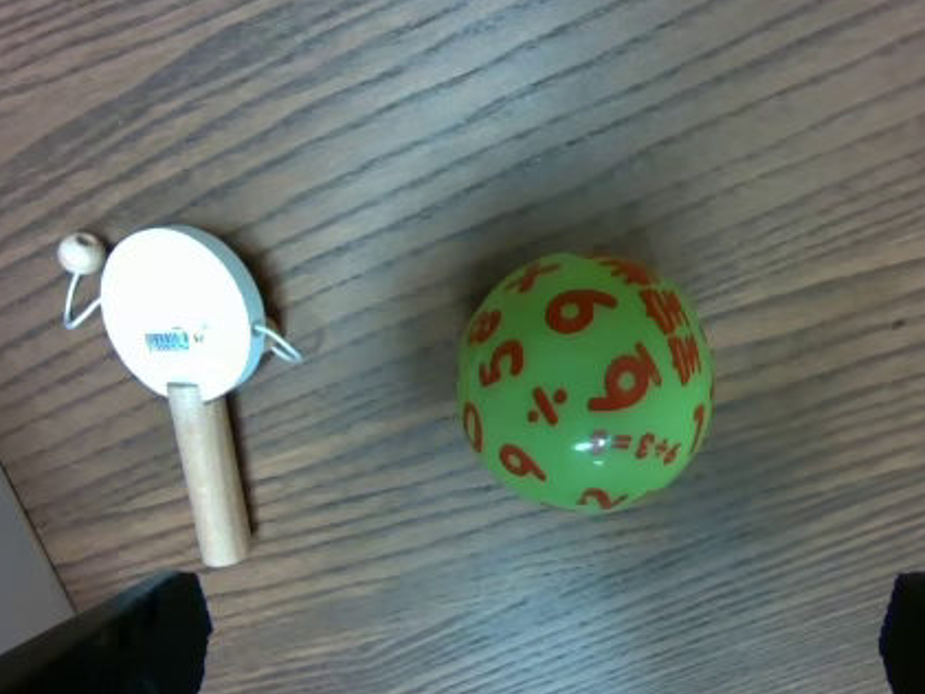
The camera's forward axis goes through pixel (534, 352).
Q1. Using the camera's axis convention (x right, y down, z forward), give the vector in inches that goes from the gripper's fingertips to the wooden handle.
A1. (-3.8, -0.6, 4.4)

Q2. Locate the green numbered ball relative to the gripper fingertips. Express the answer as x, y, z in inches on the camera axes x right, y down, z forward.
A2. (0.5, -1.3, 2.3)

